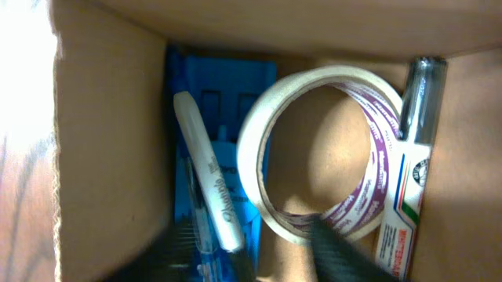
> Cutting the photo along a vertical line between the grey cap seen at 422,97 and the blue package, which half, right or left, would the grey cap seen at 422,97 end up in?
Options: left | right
right
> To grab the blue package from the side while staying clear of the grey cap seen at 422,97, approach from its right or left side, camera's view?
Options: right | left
left
